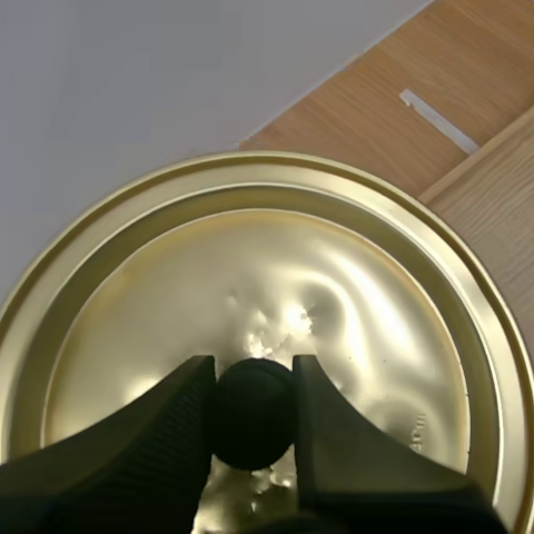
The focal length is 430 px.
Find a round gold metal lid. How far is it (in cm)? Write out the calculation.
Pixel: (276, 256)
Edge pixels: (8, 302), (525, 354)
Size in the image = sqrt((525 - 8)^2 + (354 - 302)^2) = 520 px
Actual size ≈ 16.2 cm
Distance from the camera = focal length * actual size / size in the image = 430 * 16.2 / 520 = 13.4 cm
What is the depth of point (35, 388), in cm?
13.7
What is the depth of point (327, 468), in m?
0.06
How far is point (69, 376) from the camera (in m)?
0.14
